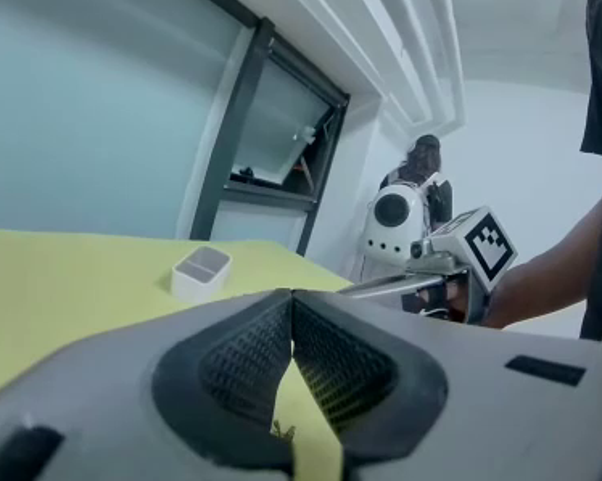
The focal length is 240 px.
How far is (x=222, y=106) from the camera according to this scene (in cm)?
99.9

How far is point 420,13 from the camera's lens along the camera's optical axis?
3.682 feet

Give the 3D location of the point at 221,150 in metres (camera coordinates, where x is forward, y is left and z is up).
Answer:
(1.026, 0.371, 0.404)

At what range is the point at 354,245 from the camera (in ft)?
6.186

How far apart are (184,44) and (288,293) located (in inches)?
45.66

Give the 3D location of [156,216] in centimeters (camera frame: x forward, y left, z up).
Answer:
(103.2, 66.9, 8.5)

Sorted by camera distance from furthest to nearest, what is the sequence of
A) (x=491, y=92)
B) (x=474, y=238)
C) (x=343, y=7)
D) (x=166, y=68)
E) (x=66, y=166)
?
(x=491, y=92)
(x=343, y=7)
(x=166, y=68)
(x=66, y=166)
(x=474, y=238)

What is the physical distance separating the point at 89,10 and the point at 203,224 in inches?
40.64

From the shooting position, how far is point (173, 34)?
2.256ft

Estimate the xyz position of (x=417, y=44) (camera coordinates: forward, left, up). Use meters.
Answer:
(1.010, -0.700, 1.067)

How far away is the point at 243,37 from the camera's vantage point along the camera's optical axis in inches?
35.51

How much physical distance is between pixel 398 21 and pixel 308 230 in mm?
1507

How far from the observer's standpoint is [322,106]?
5.472ft

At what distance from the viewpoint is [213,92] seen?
0.954 m

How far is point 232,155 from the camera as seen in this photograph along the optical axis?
3.536 feet

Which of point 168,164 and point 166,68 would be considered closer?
point 166,68

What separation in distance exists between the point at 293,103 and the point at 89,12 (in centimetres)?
127.7

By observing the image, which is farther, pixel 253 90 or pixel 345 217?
pixel 345 217

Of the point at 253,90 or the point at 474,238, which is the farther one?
the point at 253,90

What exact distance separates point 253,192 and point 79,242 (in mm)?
888

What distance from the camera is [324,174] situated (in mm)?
1761

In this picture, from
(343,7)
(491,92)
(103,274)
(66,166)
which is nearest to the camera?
(103,274)

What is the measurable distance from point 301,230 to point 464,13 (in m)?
2.849
